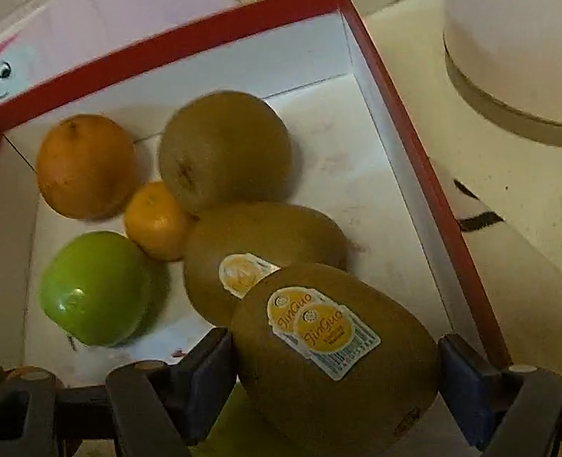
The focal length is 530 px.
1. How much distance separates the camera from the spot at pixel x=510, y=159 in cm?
27.2 cm
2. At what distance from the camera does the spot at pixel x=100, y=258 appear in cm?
22.0 cm
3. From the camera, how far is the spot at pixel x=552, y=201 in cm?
25.2 cm
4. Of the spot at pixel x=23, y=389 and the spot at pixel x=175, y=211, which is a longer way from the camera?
the spot at pixel x=175, y=211
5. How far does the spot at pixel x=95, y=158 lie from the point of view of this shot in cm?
25.8 cm
